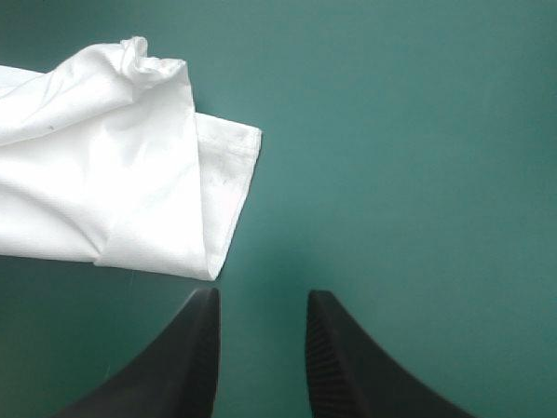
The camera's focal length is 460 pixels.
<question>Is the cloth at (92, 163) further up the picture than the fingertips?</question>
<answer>yes</answer>
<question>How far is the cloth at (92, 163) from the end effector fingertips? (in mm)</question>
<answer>about 221 mm</answer>
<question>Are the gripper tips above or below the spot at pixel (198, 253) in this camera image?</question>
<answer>below</answer>
